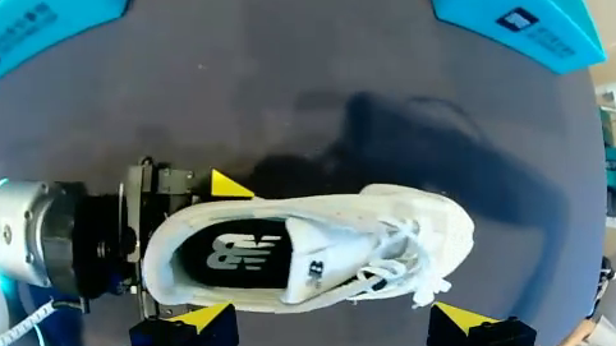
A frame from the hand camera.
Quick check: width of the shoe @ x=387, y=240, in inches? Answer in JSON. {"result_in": 2.8}
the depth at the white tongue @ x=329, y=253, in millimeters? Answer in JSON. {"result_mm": 161}
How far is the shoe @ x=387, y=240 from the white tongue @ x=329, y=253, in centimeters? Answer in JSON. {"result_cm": 4.4}
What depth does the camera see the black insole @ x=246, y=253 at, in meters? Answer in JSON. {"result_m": 0.206}
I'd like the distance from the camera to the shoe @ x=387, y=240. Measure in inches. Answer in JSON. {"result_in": 7.1}
